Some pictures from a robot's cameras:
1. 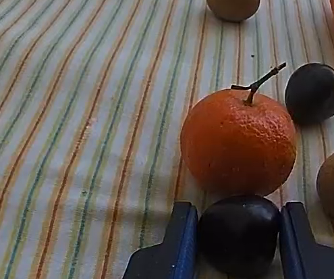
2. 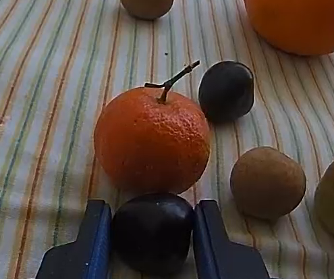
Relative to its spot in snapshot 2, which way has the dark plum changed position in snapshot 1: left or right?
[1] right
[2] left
[1]
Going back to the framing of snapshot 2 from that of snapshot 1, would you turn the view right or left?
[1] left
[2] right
[2]
